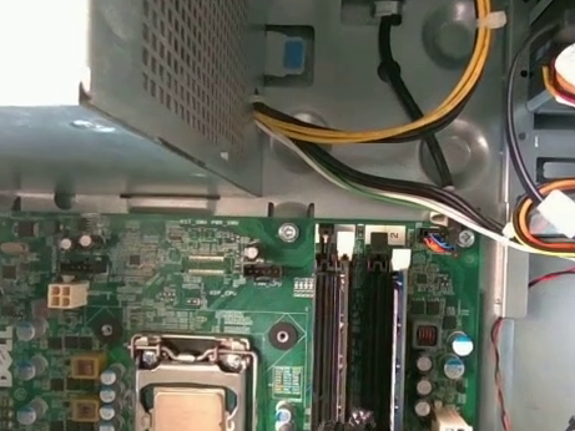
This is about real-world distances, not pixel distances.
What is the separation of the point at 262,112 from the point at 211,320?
0.087m

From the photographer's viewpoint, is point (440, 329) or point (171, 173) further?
point (440, 329)

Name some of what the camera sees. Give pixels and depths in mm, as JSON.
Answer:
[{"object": "metal-capped processor socket", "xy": [190, 422], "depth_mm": 199}, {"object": "green motherboard", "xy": [202, 268], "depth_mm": 208}]

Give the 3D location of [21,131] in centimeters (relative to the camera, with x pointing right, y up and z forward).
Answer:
(-4.5, 1.4, 8.7)

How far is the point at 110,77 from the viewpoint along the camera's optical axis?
74 mm

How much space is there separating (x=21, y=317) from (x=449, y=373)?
0.593 feet

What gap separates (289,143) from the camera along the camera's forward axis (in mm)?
198

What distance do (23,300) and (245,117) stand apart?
127 millimetres

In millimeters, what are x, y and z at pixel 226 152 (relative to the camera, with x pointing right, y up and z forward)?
(-18, 19, 150)

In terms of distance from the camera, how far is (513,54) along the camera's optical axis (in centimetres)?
20.4

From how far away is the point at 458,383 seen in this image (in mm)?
190

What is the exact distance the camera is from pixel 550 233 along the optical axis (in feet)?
0.555

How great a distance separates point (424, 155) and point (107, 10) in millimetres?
162

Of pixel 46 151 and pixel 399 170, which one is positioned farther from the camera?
pixel 399 170

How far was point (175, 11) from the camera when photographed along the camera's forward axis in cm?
10.3

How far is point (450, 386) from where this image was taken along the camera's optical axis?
19.0cm

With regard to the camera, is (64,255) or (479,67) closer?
(479,67)

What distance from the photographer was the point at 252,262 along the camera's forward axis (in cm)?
20.5
